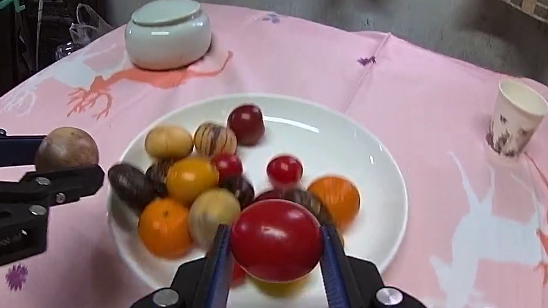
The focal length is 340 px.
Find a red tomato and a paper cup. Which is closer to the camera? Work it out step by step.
Red tomato: at (275, 235), depth ≈ 10.6 cm
Paper cup: at (518, 111), depth ≈ 30.1 cm
Comparison: 10.6 < 30.1
Closer to the camera: red tomato
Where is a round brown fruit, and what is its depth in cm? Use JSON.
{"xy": [69, 148], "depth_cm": 15.9}
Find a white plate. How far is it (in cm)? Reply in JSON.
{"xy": [324, 138], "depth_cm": 35.0}
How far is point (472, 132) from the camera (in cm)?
38.5
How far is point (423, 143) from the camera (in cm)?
36.6
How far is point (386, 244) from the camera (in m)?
0.240
